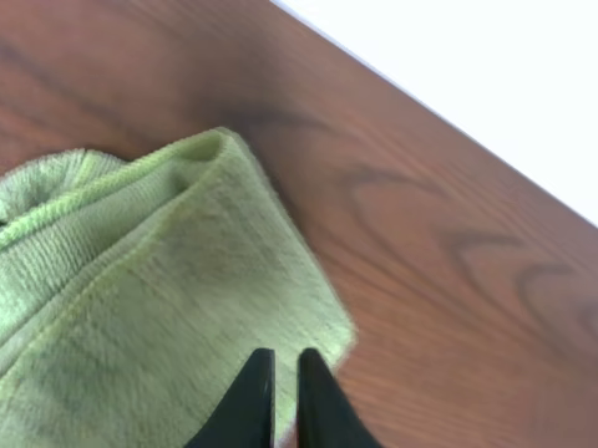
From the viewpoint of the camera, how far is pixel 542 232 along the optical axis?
39.7cm

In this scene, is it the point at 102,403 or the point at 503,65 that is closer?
the point at 102,403

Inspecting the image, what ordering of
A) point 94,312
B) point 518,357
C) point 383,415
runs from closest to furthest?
point 94,312 → point 383,415 → point 518,357

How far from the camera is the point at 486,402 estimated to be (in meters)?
0.322

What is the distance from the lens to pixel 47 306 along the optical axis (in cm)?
15.9

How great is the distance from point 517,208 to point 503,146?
0.059 meters

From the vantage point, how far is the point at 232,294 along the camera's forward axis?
21.0 cm

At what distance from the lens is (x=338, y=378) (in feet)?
0.841

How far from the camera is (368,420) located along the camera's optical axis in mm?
263

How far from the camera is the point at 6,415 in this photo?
0.471ft

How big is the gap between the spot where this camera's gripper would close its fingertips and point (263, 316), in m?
0.126

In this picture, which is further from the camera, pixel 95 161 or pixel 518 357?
pixel 518 357

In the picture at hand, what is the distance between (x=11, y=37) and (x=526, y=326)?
0.422 metres

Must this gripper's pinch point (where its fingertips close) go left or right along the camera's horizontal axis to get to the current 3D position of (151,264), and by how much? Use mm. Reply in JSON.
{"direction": "left", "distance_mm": 63}

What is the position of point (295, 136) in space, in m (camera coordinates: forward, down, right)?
(0.268, -0.058, -0.002)

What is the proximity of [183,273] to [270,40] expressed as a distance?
169 mm

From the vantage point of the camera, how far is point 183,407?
19.0cm

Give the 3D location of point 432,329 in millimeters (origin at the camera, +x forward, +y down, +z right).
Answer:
(304, 78, 99)

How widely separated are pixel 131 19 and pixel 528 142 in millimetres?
341

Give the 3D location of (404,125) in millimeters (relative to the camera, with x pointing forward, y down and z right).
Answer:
(322, -78, 83)

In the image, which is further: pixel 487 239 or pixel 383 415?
pixel 487 239

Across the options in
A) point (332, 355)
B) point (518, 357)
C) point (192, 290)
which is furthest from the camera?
point (518, 357)

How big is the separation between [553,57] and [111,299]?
33.4cm

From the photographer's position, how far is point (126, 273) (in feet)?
0.580

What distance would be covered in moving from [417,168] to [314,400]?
0.280 meters

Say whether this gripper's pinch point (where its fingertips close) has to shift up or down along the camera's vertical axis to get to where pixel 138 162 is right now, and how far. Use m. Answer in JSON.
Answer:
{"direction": "up", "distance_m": 0.064}

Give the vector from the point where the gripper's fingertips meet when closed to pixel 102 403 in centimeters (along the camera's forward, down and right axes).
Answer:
(7.3, 4.3, -7.9)
